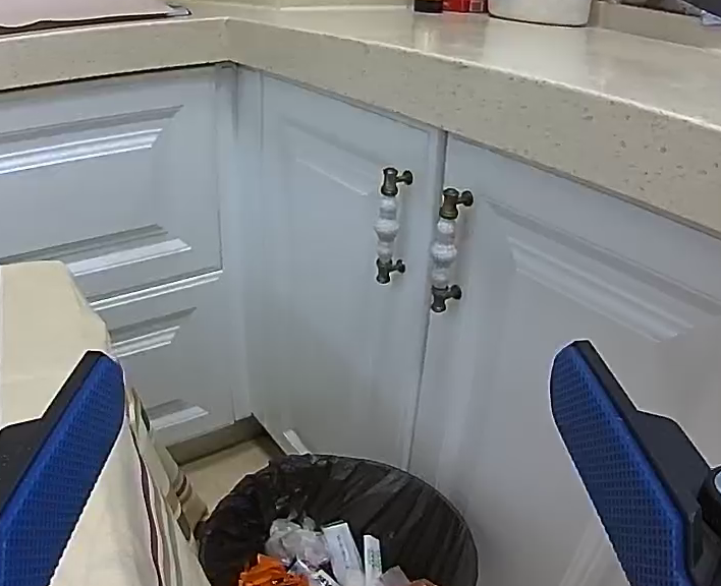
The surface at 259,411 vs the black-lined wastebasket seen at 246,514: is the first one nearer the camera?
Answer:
No.
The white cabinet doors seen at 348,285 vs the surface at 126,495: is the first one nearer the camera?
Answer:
No.
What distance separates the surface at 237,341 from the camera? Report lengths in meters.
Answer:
That's 1.029 meters.
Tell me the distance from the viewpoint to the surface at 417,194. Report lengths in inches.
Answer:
The depth is 22.9 inches.
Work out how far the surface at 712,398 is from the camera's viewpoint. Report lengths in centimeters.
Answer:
Close to 38.7 centimeters.
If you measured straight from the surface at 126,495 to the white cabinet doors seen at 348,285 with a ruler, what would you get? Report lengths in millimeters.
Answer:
Somewhere around 416 millimeters.
